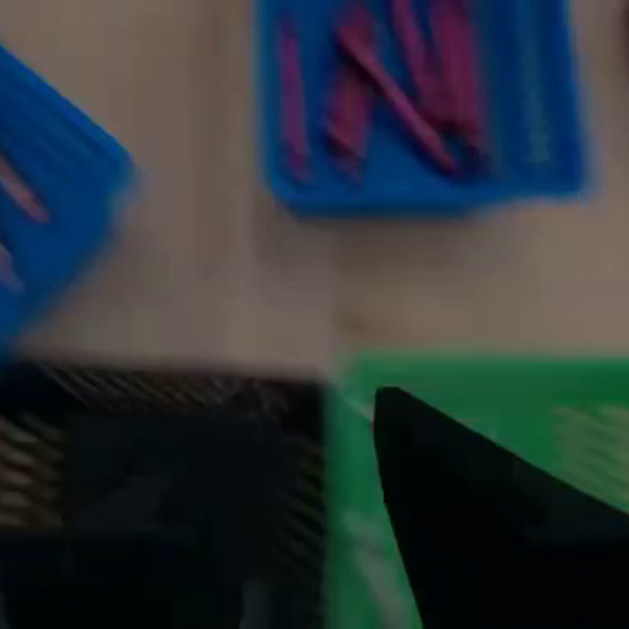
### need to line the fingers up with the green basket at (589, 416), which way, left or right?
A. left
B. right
B

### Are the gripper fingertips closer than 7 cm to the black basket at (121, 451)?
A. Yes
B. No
B

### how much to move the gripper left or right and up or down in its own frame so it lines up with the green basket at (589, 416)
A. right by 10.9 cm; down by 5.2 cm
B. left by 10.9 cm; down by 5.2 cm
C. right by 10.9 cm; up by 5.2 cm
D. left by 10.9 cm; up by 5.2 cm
A

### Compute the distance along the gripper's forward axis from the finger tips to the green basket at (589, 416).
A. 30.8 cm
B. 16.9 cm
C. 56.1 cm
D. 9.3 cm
D

